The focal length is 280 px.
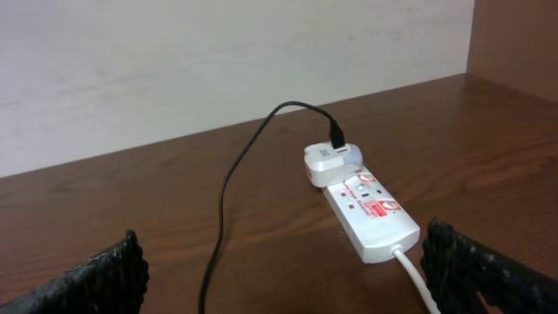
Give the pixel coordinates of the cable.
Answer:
(221, 201)

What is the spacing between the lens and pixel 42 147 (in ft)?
1.872

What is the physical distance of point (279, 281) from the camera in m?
0.278

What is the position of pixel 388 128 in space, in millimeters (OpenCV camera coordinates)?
(198, -47, 498)

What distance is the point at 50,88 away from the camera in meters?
0.522

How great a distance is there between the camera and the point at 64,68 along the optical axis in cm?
51.1

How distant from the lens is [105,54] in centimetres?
51.2

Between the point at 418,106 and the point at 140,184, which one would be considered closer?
the point at 140,184

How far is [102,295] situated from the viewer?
0.246 ft

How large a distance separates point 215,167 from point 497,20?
60.5cm

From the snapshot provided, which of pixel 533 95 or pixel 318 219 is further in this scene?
pixel 533 95

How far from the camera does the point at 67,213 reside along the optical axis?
440 mm

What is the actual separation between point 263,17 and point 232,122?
220 millimetres

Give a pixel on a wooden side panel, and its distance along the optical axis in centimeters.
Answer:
[514, 39], 51.8 centimeters

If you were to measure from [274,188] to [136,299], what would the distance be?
0.318 m

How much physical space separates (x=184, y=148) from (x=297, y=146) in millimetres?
230

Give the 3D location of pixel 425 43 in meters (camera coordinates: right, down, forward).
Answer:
(0.327, -0.246, 0.614)

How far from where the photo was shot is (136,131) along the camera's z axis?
59.1 centimetres

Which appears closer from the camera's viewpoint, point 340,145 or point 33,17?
point 340,145
